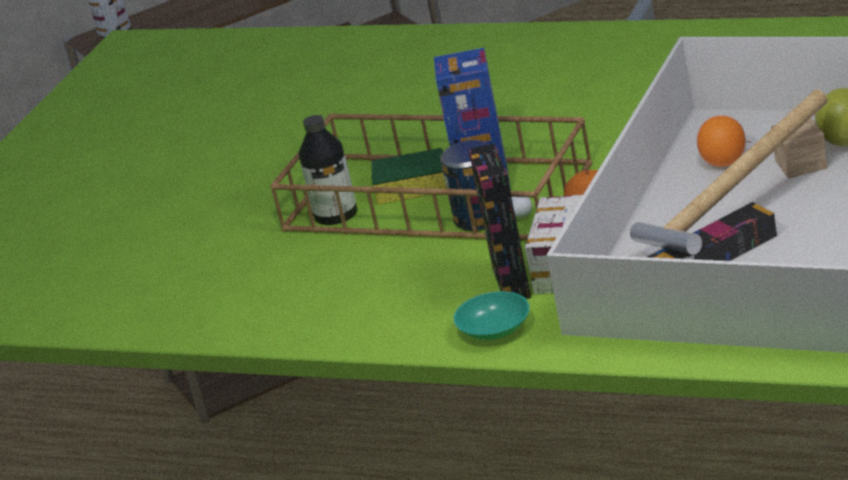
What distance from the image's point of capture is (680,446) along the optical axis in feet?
13.040

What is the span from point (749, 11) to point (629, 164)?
274.4 centimetres

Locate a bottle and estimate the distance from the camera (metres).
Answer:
[325, 171], 3.006 metres

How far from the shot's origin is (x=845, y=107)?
2.909 metres

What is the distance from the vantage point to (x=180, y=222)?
3145 mm

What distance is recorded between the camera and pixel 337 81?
11.361 feet

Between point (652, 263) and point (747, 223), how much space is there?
0.781ft

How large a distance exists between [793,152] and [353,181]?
666mm

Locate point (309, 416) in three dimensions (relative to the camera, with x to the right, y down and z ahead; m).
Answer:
(-0.233, 0.360, 4.296)

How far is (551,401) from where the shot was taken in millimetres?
4180

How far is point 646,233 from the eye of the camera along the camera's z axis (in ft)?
9.038

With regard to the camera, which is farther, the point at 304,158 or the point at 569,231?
the point at 304,158

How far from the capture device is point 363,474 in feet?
13.416

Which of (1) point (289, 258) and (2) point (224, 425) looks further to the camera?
(2) point (224, 425)

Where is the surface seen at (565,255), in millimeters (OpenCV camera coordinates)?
(176, 19, 2622)

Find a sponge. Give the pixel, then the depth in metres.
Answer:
[408,174], 3.056 metres

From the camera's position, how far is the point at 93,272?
306.4 cm

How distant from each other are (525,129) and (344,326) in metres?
0.544
